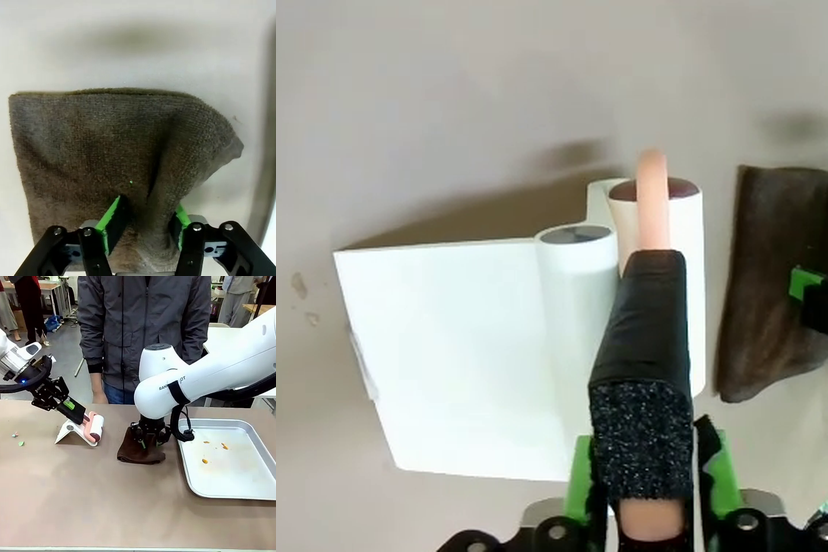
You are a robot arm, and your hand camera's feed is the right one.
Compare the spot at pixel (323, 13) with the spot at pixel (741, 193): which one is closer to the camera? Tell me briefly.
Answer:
Closer: the spot at pixel (323, 13)
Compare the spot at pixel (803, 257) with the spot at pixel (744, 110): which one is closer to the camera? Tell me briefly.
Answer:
Closer: the spot at pixel (744, 110)
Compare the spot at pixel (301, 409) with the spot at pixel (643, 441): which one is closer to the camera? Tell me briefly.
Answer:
Closer: the spot at pixel (643, 441)
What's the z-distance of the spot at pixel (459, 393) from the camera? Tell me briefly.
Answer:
It's 20.2 cm away.
